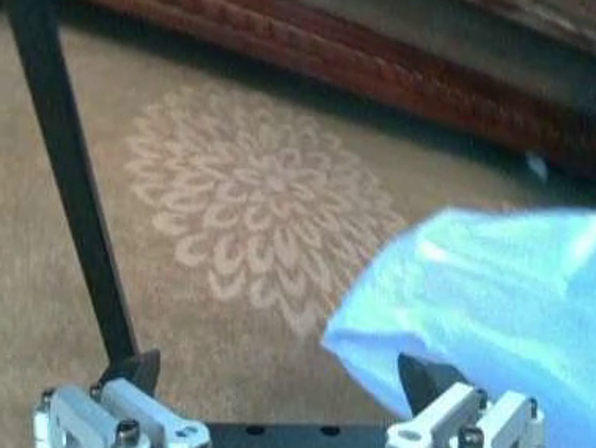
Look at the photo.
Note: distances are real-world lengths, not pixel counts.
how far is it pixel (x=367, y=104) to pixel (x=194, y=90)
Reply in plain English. 37.9cm
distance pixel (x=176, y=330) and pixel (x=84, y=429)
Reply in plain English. Close to 40.3cm.
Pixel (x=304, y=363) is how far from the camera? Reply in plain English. Close to 57.1cm.
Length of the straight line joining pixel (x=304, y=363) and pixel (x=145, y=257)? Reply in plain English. Roughly 19.9cm in a straight line.
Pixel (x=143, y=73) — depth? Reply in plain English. I'd say 80.1cm.
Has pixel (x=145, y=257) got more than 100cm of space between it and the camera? no
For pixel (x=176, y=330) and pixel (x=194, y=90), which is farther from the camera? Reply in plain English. It would be pixel (x=194, y=90).
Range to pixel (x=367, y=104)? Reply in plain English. Close to 104.7cm.
